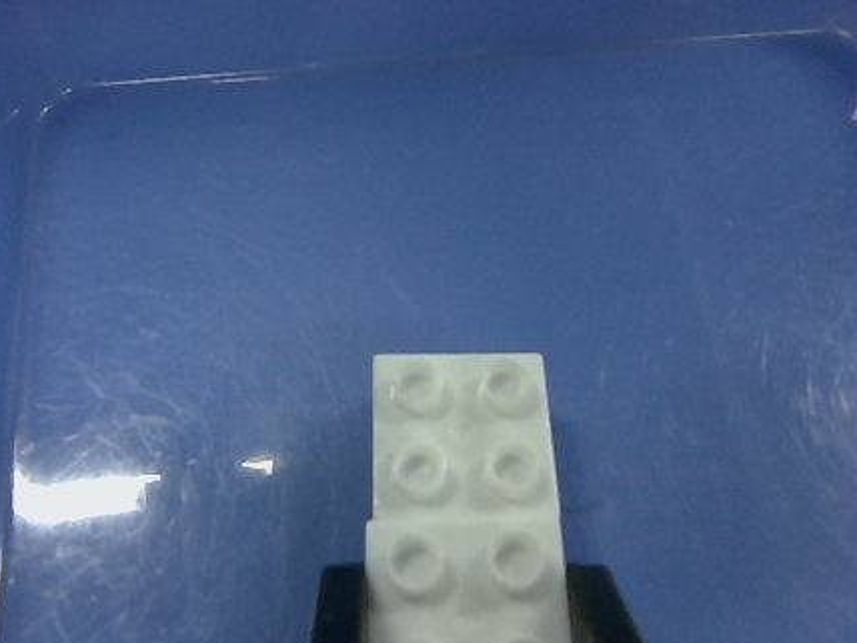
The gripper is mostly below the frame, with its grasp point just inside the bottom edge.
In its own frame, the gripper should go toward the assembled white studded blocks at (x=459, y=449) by 0.1 centimetres left and 3.0 centimetres up.
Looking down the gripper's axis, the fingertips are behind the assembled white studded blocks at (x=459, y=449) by 0.8 centimetres.
